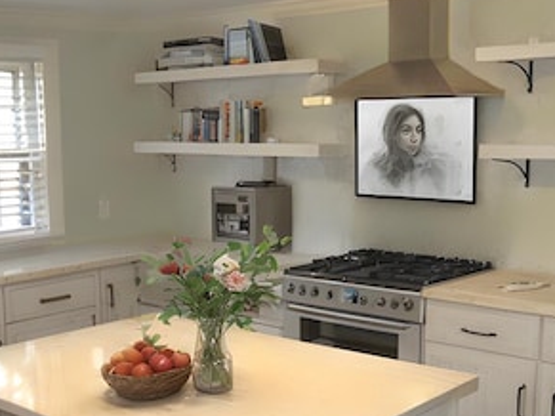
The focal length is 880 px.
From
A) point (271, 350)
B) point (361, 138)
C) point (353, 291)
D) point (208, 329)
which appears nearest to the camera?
point (208, 329)

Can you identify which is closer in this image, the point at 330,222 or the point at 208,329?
the point at 208,329

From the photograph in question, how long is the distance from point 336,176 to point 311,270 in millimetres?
743

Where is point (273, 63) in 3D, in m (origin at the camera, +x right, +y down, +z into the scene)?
(-0.02, -0.70, 4.43)

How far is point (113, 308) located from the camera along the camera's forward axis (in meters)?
4.62

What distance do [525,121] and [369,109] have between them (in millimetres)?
791

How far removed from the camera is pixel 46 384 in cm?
238

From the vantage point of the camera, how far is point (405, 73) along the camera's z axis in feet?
12.8

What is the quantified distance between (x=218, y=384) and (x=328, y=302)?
5.27 feet

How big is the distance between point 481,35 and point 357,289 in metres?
1.27

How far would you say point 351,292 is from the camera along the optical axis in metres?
3.78

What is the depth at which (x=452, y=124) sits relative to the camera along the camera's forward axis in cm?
414

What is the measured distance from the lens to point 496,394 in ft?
11.3

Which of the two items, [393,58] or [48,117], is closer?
[393,58]

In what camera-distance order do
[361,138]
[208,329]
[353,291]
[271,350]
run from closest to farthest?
[208,329] → [271,350] → [353,291] → [361,138]

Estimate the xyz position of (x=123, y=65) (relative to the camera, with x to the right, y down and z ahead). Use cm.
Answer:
(-92, -84, 529)

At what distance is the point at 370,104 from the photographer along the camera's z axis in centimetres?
440

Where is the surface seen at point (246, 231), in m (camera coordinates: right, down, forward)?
(-0.17, 0.13, 4.76)

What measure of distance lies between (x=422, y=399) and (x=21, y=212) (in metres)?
3.22

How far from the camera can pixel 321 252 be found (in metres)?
4.72

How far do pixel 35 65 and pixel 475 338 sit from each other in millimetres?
2845

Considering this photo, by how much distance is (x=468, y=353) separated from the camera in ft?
11.5

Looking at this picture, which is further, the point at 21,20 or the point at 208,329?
the point at 21,20
